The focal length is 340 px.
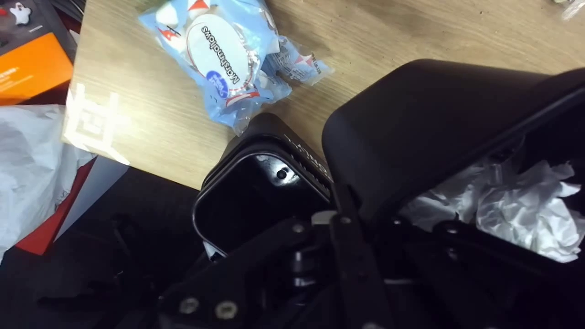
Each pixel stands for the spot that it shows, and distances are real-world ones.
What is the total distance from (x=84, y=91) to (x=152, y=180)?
97.7cm

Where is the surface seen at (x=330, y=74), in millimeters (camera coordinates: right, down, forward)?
(57, -139, 508)

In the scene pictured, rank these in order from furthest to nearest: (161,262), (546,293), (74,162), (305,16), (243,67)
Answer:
(161,262)
(74,162)
(305,16)
(243,67)
(546,293)

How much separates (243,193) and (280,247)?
0.289 m

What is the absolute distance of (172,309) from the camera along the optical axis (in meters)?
0.082

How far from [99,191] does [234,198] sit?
893 millimetres

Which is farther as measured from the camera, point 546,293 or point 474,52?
point 474,52

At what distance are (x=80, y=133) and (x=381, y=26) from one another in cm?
48.8

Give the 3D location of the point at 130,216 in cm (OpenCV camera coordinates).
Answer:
(-71.7, 22.2, 148.2)

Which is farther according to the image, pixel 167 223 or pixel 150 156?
pixel 167 223

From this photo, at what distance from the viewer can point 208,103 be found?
46.5cm

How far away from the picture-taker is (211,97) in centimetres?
45.0

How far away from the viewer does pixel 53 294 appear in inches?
63.89

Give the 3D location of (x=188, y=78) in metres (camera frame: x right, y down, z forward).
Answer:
(-0.156, -0.132, 0.502)

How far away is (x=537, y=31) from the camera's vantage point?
19.45 inches

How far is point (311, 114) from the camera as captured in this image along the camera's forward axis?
531 millimetres

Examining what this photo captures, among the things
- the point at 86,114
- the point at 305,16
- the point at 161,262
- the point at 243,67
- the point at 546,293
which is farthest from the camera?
the point at 161,262

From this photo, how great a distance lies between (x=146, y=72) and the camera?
19.52 inches

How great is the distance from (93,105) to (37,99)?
228mm

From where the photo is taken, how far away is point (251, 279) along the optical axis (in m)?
0.096

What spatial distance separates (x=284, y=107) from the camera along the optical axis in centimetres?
52.6

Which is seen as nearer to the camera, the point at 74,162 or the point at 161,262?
the point at 74,162

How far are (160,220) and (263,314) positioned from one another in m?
1.520
